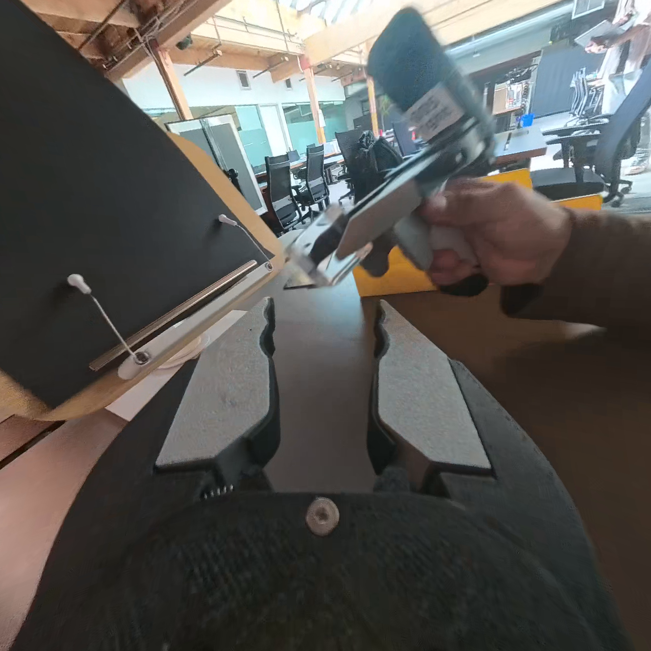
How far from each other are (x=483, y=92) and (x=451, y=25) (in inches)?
174.37

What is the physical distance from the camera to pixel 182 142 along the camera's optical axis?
377 mm

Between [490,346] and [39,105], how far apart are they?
0.529m

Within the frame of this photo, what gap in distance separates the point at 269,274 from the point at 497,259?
0.871 ft

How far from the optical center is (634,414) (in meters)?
0.195

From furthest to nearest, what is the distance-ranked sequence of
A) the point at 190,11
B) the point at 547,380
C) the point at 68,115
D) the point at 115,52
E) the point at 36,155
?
the point at 115,52
the point at 190,11
the point at 68,115
the point at 36,155
the point at 547,380

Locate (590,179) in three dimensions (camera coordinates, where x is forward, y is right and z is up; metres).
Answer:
(1.578, 1.531, 0.842)

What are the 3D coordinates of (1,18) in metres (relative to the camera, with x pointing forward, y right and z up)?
(0.308, -0.365, 0.346)

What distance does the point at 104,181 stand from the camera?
0.289 meters

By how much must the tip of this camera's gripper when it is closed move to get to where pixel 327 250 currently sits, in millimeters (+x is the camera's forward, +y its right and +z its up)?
(16, 1, 32)

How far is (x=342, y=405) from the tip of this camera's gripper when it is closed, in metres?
0.143

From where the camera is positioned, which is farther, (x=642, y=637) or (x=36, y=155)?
(x=36, y=155)

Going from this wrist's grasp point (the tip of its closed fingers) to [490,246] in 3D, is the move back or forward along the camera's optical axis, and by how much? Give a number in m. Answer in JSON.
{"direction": "forward", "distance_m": 0.057}

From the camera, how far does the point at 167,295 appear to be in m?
0.285

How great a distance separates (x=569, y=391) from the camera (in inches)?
8.71

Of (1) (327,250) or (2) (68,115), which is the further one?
(2) (68,115)

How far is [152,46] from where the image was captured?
14.828 ft

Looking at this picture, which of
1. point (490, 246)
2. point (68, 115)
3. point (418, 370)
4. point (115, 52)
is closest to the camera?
point (418, 370)

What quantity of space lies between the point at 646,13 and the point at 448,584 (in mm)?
5110

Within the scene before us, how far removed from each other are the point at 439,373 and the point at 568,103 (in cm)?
655.0

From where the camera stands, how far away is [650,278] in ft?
0.659

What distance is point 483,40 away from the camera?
4621 millimetres

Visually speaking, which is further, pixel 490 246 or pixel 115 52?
pixel 115 52

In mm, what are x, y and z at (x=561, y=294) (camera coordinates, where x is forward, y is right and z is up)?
(222, 192, 25)

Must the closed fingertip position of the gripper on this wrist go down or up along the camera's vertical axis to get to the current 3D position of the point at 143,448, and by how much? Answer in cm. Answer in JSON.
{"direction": "down", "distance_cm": 4.4}

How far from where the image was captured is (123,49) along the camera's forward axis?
472.0 cm

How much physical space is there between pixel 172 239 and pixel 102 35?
7454mm
